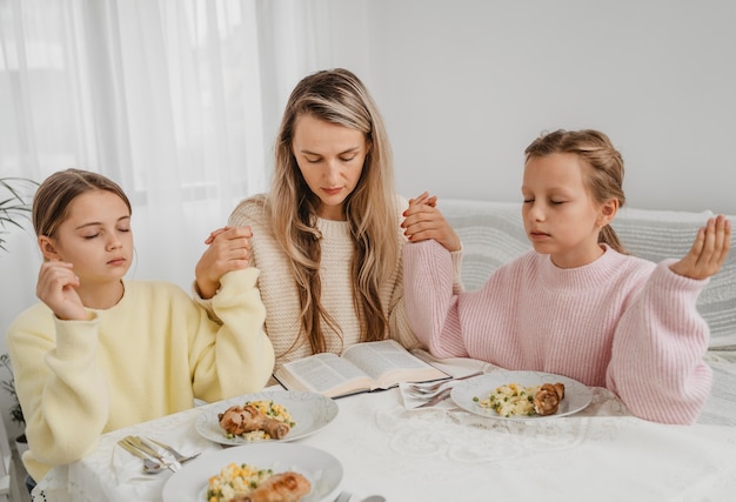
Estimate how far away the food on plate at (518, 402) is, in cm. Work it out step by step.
Edges: (472, 400), (564, 398)
Physical size ≈ 15.4 cm
Apparent size = √((564 - 472)² + (400 - 398)²) = 92 px
Focal length ≈ 700 px
Distance from the camera = focal length · physical size / apparent size = 700 · 15.4 / 92 = 117.2 cm
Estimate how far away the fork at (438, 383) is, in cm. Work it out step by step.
Edges: (399, 387), (484, 373)
Physical size ≈ 15.9 cm
Apparent size = √((484 - 399)² + (387 - 373)²) = 86 px
Distance from the camera = focal length · physical size / apparent size = 700 · 15.9 / 86 = 129.4 cm
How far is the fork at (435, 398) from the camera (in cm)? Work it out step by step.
Edges: (413, 408), (451, 401)
Physical size ≈ 6.9 cm
Apparent size = √((451 - 413)² + (408 - 401)²) = 39 px
Distance from the camera = focal length · physical size / apparent size = 700 · 6.9 / 39 = 123.8 cm
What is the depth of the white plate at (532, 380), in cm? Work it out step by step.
Edges: (450, 392), (593, 399)
Physical size ≈ 25.7 cm
Apparent size = √((593 - 450)² + (399 - 392)²) = 143 px
Distance from the camera = focal length · physical size / apparent size = 700 · 25.7 / 143 = 125.8 cm
